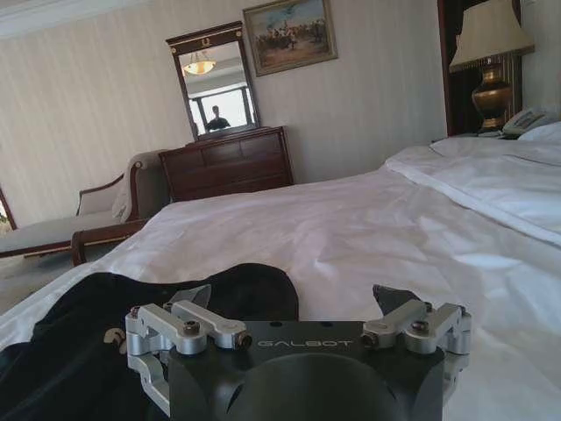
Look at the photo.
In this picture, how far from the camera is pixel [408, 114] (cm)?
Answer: About 332.8 cm from the camera.
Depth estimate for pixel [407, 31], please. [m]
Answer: Close to 3.139 m.
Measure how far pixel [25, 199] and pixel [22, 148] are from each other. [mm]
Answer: Somewhere around 571 mm.
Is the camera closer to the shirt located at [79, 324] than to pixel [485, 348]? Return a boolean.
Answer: false
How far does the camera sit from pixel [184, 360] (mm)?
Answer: Close to 124 mm.
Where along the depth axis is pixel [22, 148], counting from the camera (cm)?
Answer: It's about 368.6 cm away.
